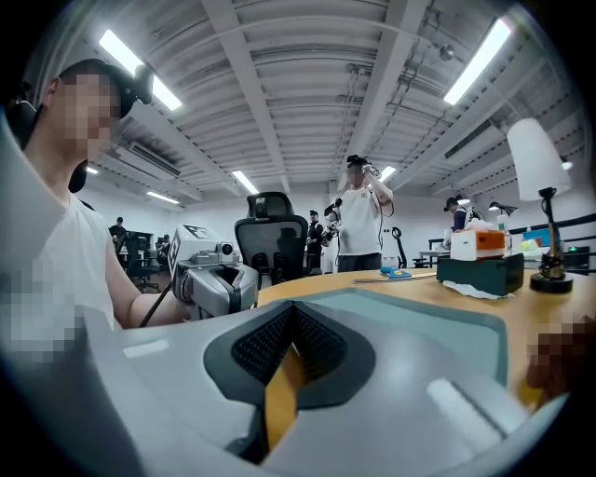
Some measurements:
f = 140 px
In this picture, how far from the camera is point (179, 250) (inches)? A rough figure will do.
7 in

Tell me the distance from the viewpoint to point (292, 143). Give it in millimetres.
2542 mm

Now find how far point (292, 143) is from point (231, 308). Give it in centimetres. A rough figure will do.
306 cm

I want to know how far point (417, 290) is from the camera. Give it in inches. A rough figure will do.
12 in

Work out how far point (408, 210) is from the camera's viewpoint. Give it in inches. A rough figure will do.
141 in

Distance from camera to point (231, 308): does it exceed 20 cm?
No

